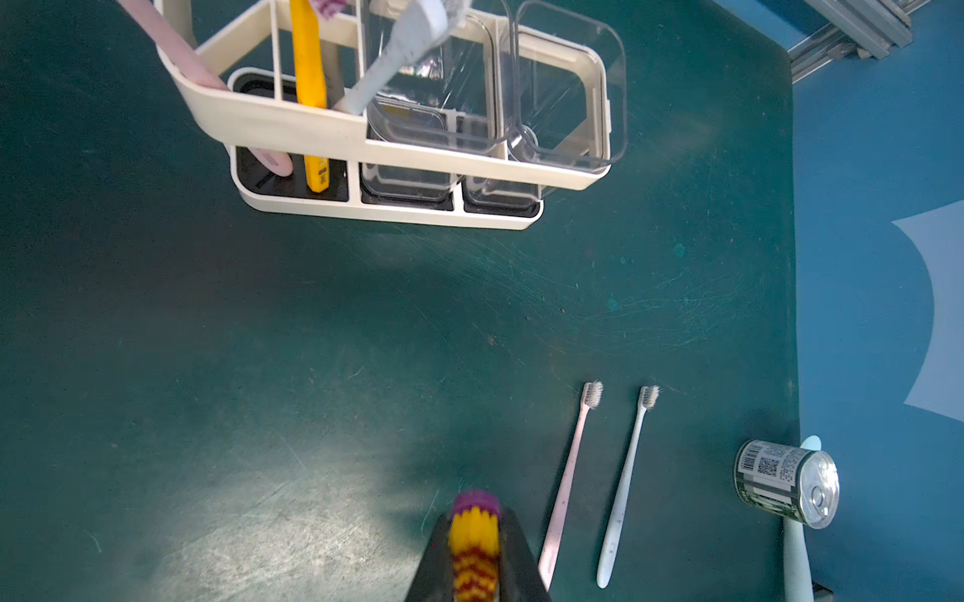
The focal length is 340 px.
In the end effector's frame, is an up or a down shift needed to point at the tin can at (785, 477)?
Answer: For pointing at the tin can at (785, 477), the required vertical shift in the tool frame is down.
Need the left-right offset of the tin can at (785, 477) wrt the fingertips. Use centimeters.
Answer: 32.4 cm right, approximately.
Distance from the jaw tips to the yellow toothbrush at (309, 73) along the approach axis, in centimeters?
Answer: About 10.4 cm along the axis.
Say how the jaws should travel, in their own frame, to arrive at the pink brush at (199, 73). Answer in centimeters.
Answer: The gripper should go 10.0 cm left, 11.0 cm up and 8.6 cm forward.
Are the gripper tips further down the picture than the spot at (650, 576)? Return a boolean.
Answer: False.
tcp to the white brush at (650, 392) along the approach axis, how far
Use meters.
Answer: Estimated 0.212 m.
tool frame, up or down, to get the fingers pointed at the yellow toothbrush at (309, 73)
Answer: It's up in the gripper's frame.
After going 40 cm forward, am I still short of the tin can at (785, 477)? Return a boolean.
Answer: false
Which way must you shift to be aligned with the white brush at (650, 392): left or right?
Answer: Right, no doubt.
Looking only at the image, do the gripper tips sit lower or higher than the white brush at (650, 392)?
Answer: The gripper tips are lower in the image.
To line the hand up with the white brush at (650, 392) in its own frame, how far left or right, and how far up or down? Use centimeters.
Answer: Go 17.7 cm right and 11.9 cm down.
